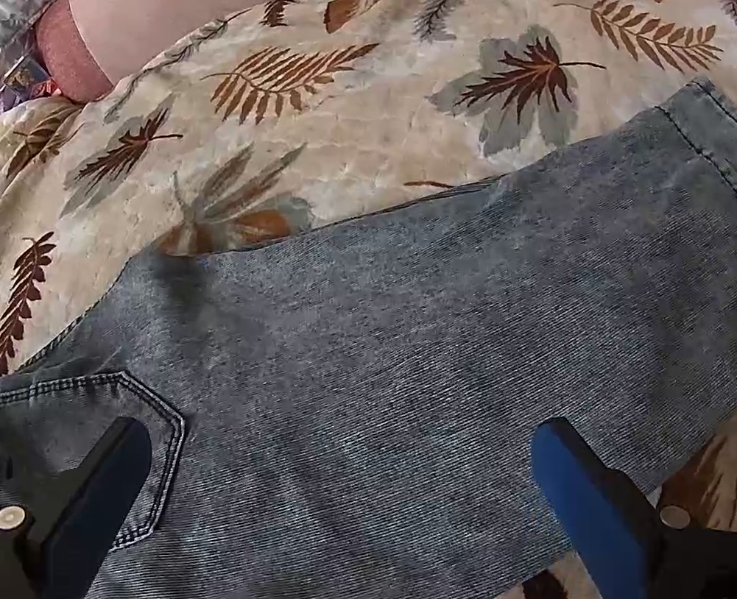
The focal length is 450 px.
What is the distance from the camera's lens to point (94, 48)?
0.498 m

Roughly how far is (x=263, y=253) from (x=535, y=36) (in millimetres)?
310

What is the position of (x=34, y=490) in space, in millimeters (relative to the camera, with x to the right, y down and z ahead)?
(-177, 105, 177)

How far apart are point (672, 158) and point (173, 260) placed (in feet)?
1.047

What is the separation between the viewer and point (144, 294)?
250mm

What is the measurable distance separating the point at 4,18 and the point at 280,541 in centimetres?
76.3

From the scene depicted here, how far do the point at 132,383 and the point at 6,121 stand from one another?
0.600m

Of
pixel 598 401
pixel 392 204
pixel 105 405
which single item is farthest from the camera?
pixel 392 204

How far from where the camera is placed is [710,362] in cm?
16.6

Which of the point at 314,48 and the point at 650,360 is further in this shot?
the point at 314,48

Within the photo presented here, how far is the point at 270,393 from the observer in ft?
0.692

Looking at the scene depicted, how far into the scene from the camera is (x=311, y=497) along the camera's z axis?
0.183 metres

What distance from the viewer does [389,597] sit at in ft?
0.502

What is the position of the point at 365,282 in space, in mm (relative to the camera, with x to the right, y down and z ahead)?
(-2, -9, 236)

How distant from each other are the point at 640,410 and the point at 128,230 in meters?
0.363

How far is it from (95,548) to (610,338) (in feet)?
0.671

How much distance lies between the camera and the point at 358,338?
219mm

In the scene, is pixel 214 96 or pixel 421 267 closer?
pixel 421 267

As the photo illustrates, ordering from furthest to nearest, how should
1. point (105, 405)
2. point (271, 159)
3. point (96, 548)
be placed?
point (271, 159), point (105, 405), point (96, 548)

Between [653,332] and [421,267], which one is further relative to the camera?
[421,267]

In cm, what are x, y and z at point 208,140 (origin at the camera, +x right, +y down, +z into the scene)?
(-13.9, -13.9, 36.1)

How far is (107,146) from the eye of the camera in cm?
41.4

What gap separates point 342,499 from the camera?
0.595 feet
